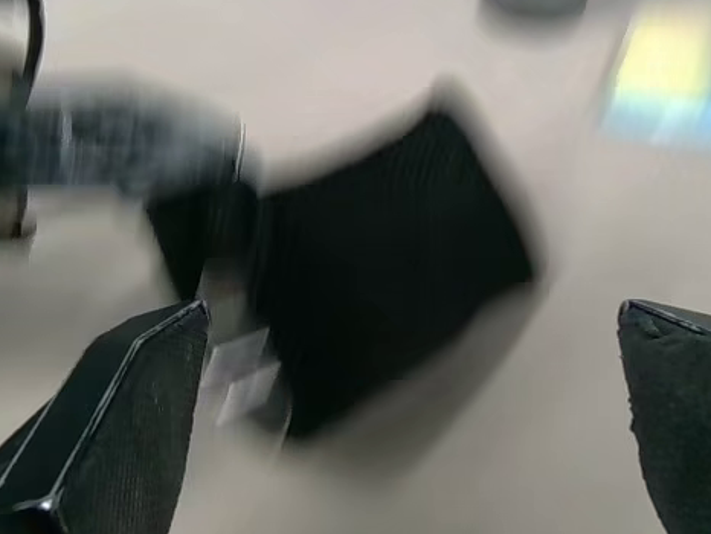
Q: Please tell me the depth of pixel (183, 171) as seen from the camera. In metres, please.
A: 0.163 metres or so.
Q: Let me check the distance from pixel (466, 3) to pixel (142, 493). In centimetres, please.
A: ~48.7 centimetres
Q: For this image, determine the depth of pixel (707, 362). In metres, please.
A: It's roughly 0.076 metres from the lens.
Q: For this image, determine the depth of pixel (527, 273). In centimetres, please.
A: 24.6 centimetres or so.
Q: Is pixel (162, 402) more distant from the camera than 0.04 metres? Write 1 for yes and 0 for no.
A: 1
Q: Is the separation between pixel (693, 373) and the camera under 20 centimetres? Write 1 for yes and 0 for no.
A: 1
